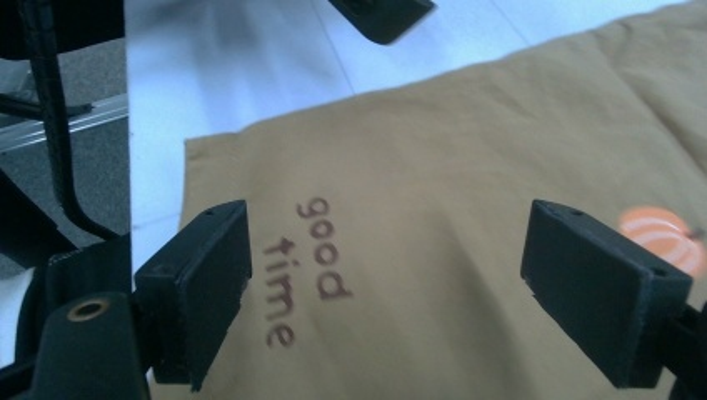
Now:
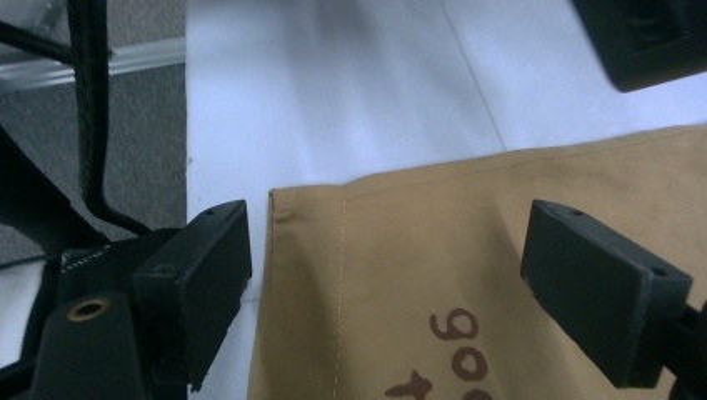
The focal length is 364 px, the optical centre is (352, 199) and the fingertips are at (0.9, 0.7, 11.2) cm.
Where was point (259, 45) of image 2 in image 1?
[179, 55]
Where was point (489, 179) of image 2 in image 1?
[341, 114]
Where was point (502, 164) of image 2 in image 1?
[351, 103]
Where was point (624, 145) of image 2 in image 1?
[433, 81]
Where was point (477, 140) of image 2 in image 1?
[333, 90]
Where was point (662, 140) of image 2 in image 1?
[456, 74]
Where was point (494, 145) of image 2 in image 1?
[346, 91]
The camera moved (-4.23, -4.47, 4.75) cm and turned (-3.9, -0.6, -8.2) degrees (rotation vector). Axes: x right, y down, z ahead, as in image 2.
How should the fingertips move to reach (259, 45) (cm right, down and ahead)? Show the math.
Match in image 1: (179, 55)
Lens distortion: small
With the camera's turn undone = (179, 55) rotated by (3.9, 0.6, 8.2) degrees = (203, 2)
Shift in x = 203 − 259 = -56 px
Pixels from centre = 203 − 352 = -149 px
Depth = (focal length × move right − pixels from centre × move ahead) / shift = (364 × (-4.23) − (-149) × 4.75) / (-56) = (-1539.72 − (-707.75)) / (-56) = -831.97 / (-56) = 14.9 cm
Right of the camera = (x − centre x) × depth / focal length = (259 − 352) × 14.9 / 364 = -3.8 cm
Down from the camera = (y − centre y) × depth / focal length = (45 − 199) × 14.9 / 364 = -6.3 cm
Offset = (right, down, depth) − fingertips = (-3.8, -6.3, 14.9) − (0.9, 0.7, 11.2) = (-4.7, -7.0, 3.7) cm
Would closing now pinch that exact spot? no
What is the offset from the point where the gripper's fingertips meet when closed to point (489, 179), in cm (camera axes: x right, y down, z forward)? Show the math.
Match in image 1: (341, 114)
Lens distortion: small
With the camera's turn undone = (341, 114) rotated by (3.9, 0.6, 8.2) degrees = (359, 87)
Shift in x = 359 − 489 = -130 px
Pixels from centre = 359 − 352 = 7 px
Depth = (focal length × move right − pixels from centre × move ahead) / shift = (364 × (-4.23) − 7 × 4.75) / (-130) = (-1539.72 − 33.25) / (-130) = -1572.97 / (-130) = 12.1 cm
Right of the camera = (x − centre x) × depth / focal length = (489 − 352) × 12.1 / 364 = 4.6 cm
Down from the camera = (y − centre y) × depth / focal length = (179 − 199) × 12.1 / 364 = -0.7 cm
Offset = (right, down, depth) − fingertips = (4.6, -0.7, 12.1) − (0.9, 0.7, 11.2) = (3.7, -1.4, 0.9) cm
Would closing now pinch that exact spot? maybe
